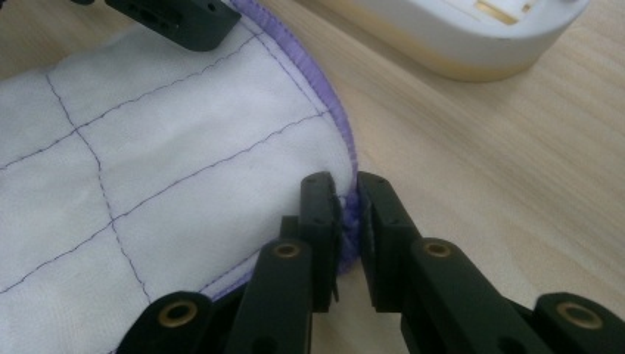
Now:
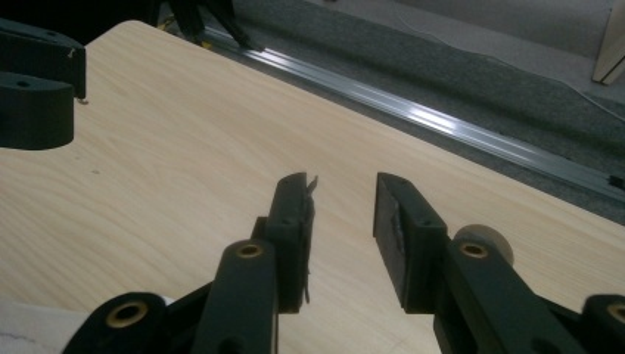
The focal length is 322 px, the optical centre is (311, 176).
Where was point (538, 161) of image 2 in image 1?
out of view
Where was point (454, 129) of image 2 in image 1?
out of view
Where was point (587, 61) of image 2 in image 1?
out of view
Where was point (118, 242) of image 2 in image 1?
out of view
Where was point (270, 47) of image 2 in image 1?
out of view
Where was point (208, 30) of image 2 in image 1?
out of view
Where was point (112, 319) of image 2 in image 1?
on the gripper
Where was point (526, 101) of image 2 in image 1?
out of view
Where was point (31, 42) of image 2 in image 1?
moved
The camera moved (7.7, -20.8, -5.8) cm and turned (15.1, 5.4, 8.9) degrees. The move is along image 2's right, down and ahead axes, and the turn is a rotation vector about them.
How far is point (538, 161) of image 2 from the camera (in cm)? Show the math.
Match in image 1: out of view, so can't triangulate
Depth by eye ≈ 101.6 cm
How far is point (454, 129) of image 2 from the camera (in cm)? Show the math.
Match in image 1: out of view, so can't triangulate
Depth by eye ≈ 109.5 cm
